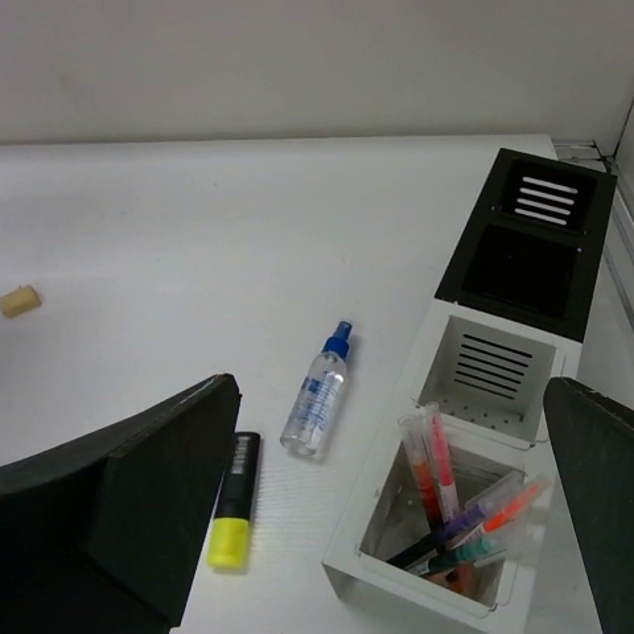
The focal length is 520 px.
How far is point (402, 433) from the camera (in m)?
0.303
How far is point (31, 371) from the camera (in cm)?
48.0
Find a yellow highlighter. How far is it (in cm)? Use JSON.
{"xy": [231, 518], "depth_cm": 38.8}
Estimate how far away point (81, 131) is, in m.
0.678
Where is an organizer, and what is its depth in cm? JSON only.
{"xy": [502, 329], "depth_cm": 35.3}
